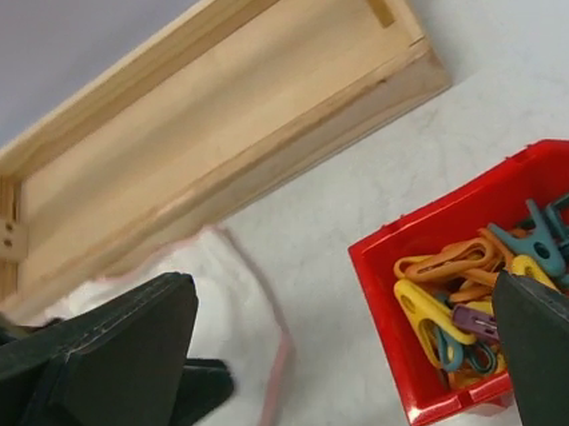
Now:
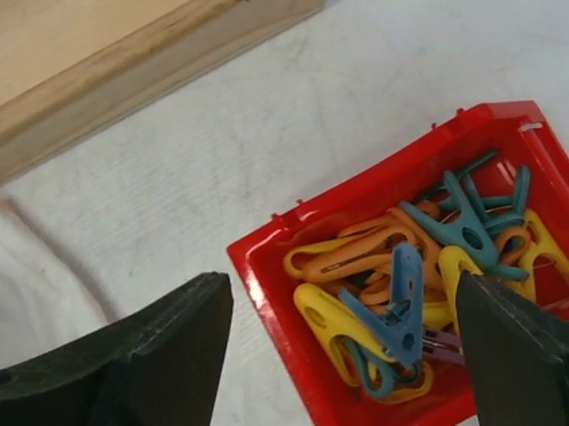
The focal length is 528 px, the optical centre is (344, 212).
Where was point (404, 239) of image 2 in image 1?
[482, 248]
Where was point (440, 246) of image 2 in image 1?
[513, 255]
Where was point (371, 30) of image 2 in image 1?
[488, 99]
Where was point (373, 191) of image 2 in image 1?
[457, 209]
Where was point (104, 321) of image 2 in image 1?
[273, 316]
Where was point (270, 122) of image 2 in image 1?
[404, 172]
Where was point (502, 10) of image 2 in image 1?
out of view
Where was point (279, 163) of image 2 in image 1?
[409, 203]
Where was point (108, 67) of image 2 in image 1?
[292, 133]
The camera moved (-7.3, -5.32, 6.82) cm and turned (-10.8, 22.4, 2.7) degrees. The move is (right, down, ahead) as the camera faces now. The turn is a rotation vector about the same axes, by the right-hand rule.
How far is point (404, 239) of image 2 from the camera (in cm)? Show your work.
Match in image 1: (482, 248)
Lens distortion: small
Without the rotation = (482, 248) rotated by (10.8, -22.4, -2.7) degrees = (271, 146)
Shift in x = 271 − 404 = -133 px
Pixels from centre = 271 − 344 = -73 px
Depth = (focal length × move right − pixels from centre × move ahead) ÷ shift = (528 × (-7.3) − (-73) × 6.82) ÷ (-133) = (-3854.4 − (-497.86)) ÷ (-133) = -3356.54 ÷ (-133) = 25.2 cm
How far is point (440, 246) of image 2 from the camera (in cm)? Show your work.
Match in image 1: (513, 255)
Lens distortion: small
Without the rotation = (513, 255) rotated by (10.8, -22.4, -2.7) degrees = (300, 151)
Shift in x = 300 − 440 = -140 px
Pixels from centre = 300 − 344 = -44 px
Depth = (focal length × move right − pixels from centre × move ahead) ÷ shift = (528 × (-7.3) − (-44) × 6.82) ÷ (-140) = (-3854.4 − (-300.08)) ÷ (-140) = -3554.32 ÷ (-140) = 25.4 cm
